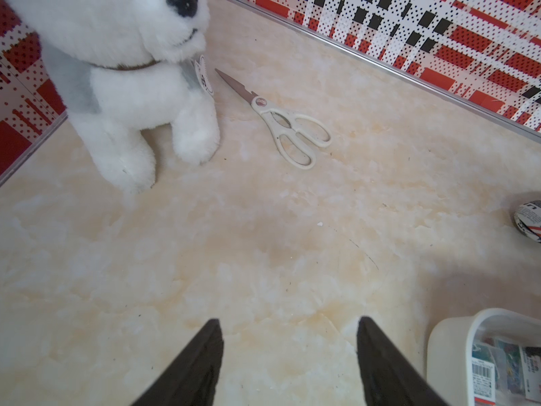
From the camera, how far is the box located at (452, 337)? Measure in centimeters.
20.7 cm
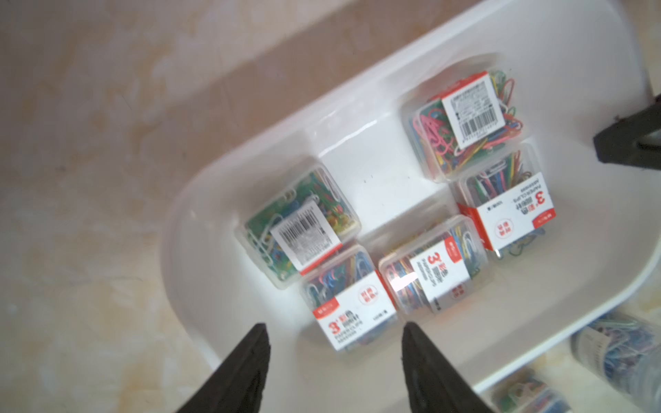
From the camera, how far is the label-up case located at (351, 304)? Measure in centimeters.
15.3 cm
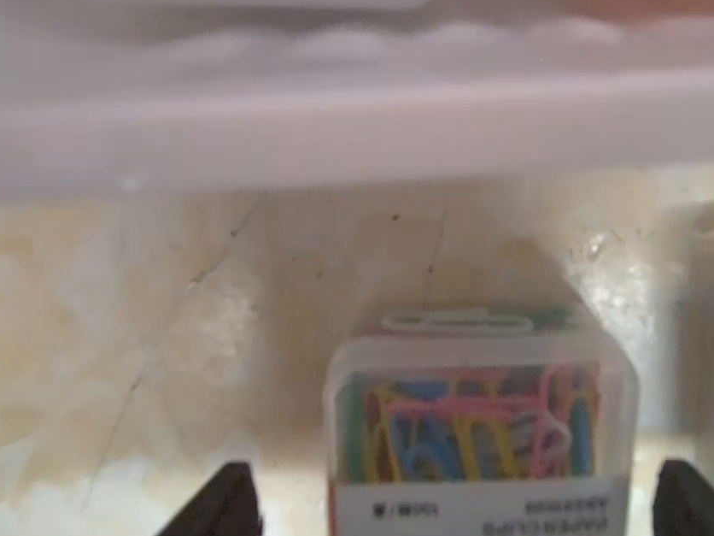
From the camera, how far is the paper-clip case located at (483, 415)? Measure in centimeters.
9.8 cm
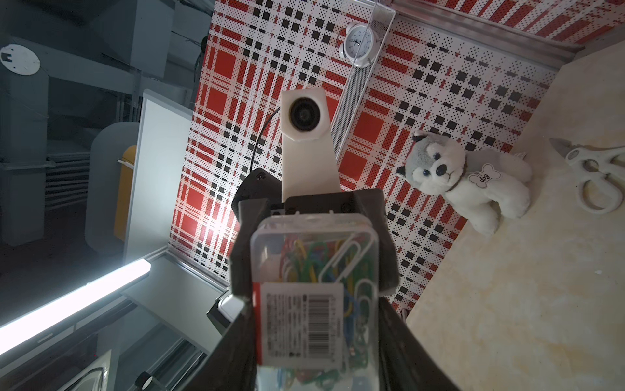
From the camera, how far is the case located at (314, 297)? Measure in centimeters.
8.1 cm
